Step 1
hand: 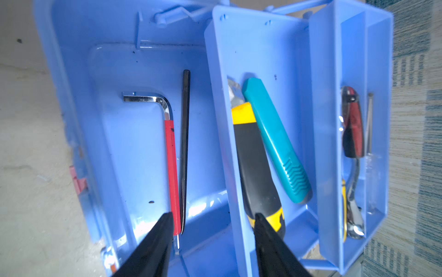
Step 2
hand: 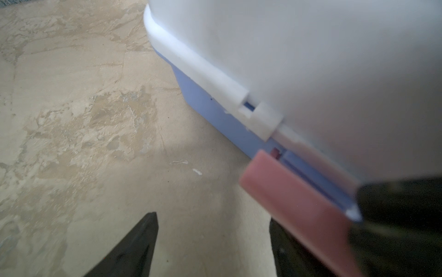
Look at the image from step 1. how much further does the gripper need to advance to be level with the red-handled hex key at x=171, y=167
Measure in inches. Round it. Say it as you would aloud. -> Four inches.
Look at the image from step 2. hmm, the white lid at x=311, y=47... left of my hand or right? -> Right.
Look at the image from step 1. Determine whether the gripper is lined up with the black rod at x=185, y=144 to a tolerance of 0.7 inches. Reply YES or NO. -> NO.
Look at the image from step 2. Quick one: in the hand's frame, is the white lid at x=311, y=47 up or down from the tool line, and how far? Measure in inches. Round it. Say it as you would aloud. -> Up by three inches.
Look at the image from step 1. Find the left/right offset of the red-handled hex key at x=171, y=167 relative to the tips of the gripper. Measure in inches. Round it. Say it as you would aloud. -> Left by two inches.
